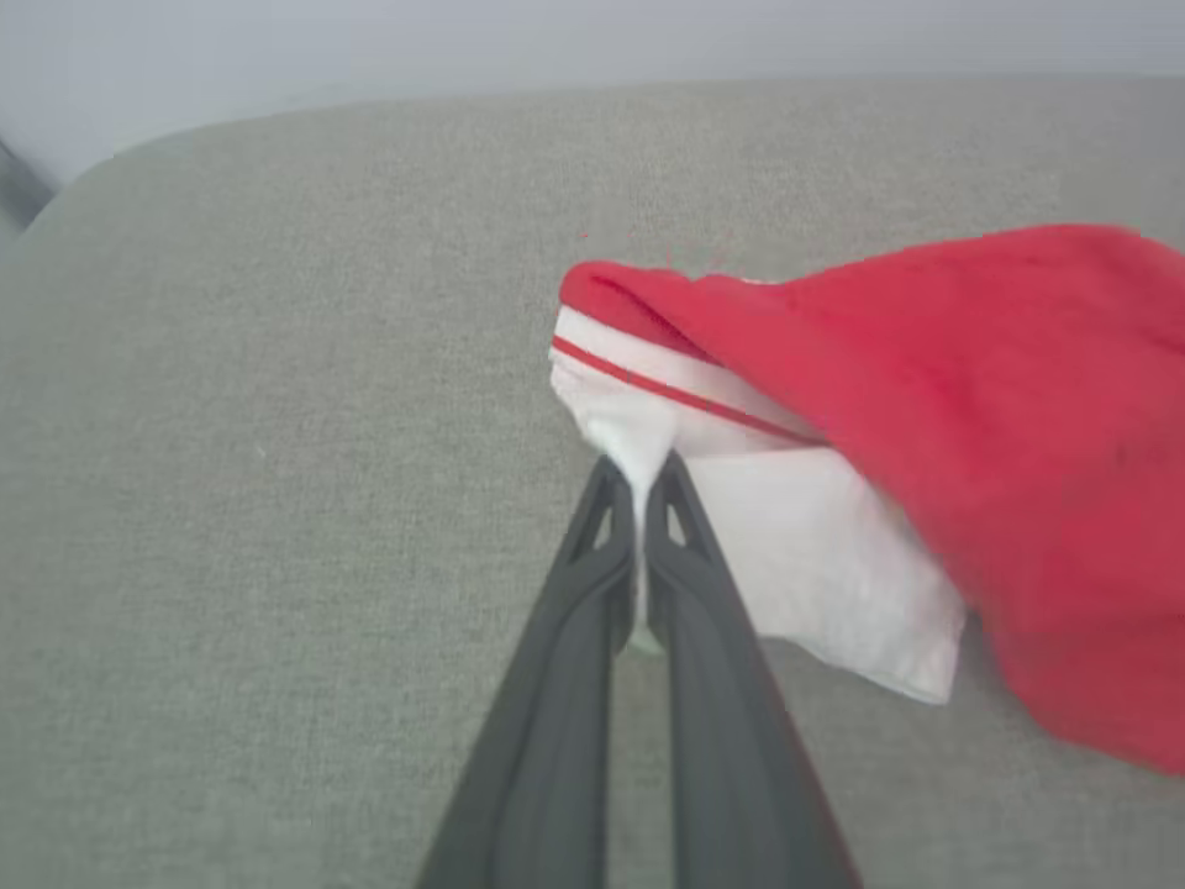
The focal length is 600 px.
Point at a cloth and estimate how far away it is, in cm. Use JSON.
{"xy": [1111, 469], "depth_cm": 13.8}
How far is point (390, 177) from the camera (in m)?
0.31
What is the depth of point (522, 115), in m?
0.35
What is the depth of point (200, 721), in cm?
17.0
